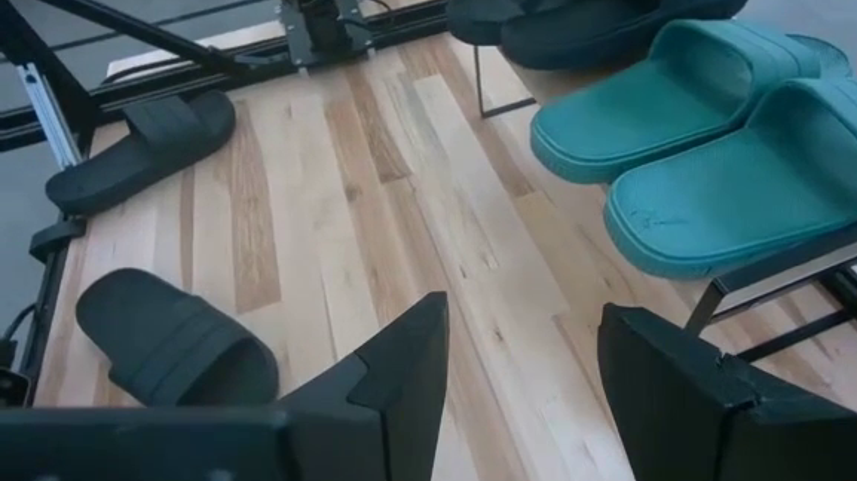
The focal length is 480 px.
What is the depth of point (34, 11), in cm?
63.7
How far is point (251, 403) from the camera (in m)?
0.40
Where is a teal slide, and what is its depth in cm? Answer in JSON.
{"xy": [678, 100], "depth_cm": 36.5}
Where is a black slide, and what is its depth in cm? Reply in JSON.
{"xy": [180, 129], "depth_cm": 60.3}
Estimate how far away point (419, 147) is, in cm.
61.5
